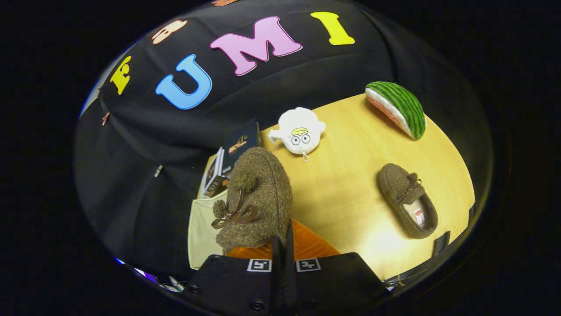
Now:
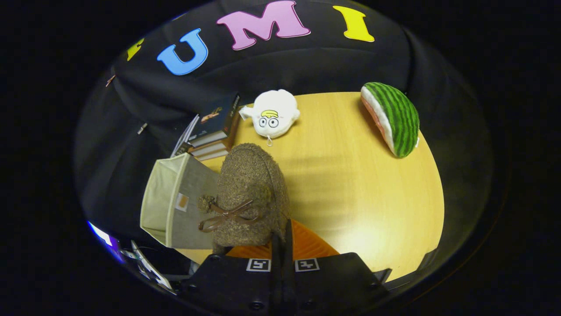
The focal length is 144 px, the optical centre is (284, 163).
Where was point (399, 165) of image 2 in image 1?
[420, 145]
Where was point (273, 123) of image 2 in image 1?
[306, 139]
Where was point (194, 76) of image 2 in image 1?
[202, 108]
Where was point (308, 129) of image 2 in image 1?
[334, 137]
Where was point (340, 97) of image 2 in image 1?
[349, 102]
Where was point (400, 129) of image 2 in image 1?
[410, 115]
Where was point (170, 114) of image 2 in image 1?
[184, 153]
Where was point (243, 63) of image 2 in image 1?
[251, 88]
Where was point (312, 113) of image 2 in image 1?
[332, 122]
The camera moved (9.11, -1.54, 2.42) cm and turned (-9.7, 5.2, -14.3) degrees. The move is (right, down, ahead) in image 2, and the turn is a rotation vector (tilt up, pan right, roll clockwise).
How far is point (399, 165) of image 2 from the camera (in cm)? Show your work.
In image 1: (420, 145)
Lens distortion: too large to triangulate
Estimated depth ≈ 29.4 cm
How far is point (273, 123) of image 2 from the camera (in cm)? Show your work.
In image 1: (306, 139)
Lens distortion: too large to triangulate
Estimated depth ≈ 41.0 cm
